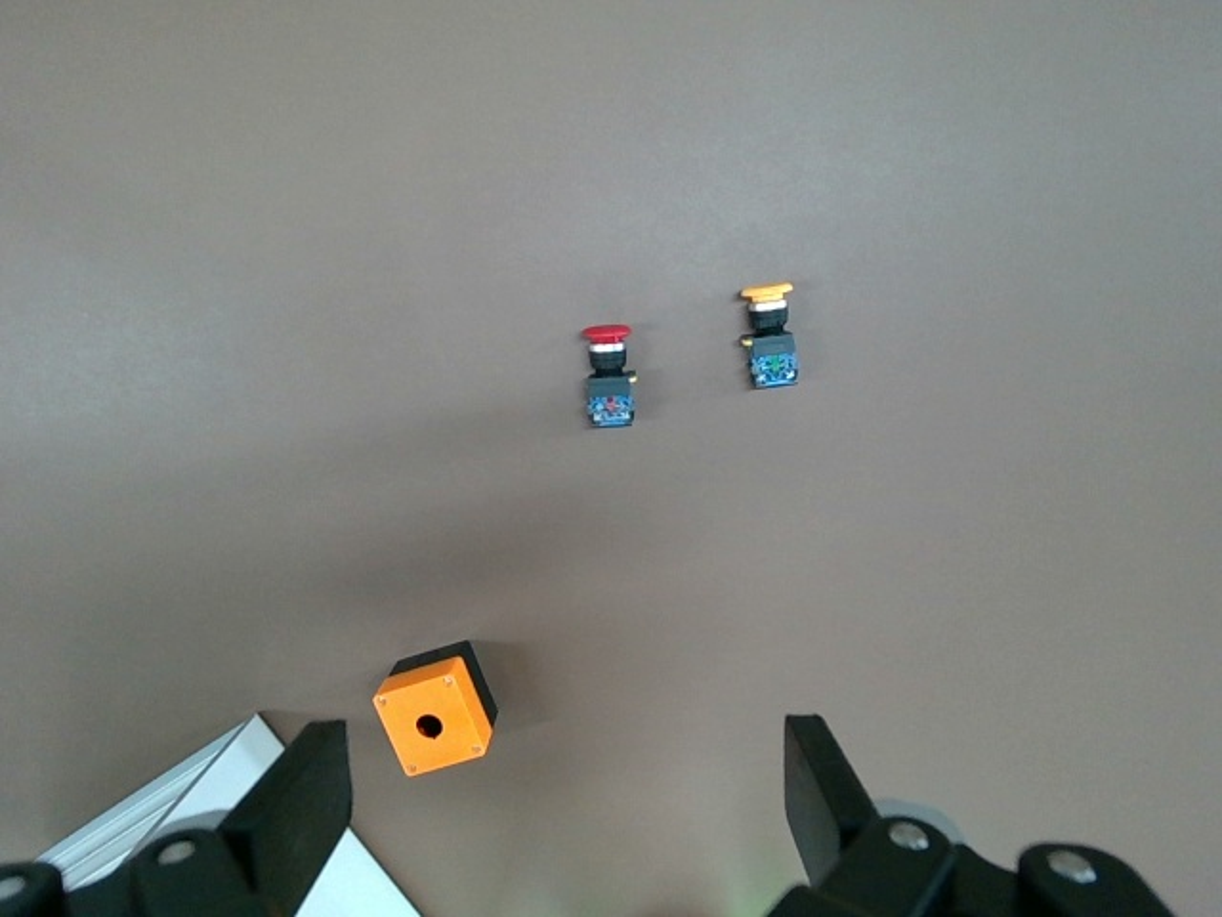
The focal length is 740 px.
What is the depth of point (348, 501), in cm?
62.8
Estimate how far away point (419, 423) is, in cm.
61.1
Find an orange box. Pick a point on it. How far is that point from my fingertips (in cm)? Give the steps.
Where the fingertips would meet: at (566, 730), depth ~ 16.4 cm
Orange box: at (434, 705), depth ~ 59.7 cm
Forward = object depth - fingertip depth = 59.7 - 16.4 = 43.3 cm
Right of the fingertips ~ -13.6 cm
Down from the fingertips ~ 13.8 cm
Straight-line distance = sqrt(forward**2 + right**2 + down**2) = sqrt(43.3**2 + (-13.6)**2 + 13.8**2) = 47.4 cm
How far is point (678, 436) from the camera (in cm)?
60.8
